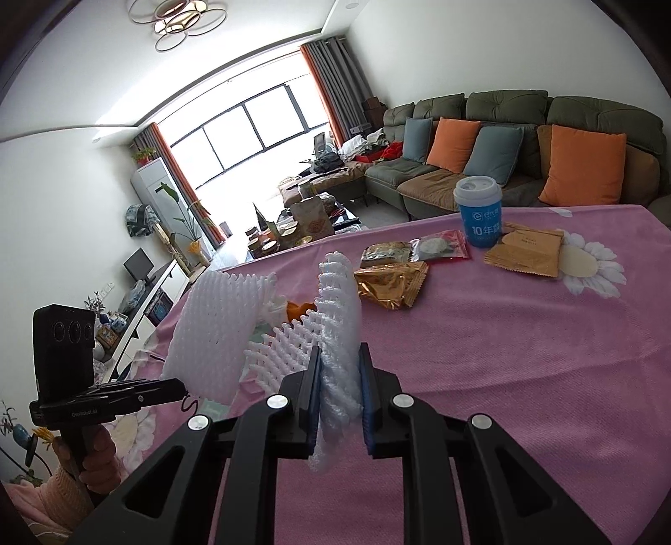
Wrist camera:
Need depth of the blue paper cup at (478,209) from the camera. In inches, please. 9.2in
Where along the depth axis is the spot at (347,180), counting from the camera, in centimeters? 216.7cm
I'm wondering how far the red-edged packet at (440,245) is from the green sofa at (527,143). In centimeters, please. 118.9cm
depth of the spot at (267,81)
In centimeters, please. 328.4cm
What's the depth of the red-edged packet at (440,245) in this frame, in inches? 11.2in
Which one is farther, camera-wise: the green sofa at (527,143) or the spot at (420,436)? the green sofa at (527,143)
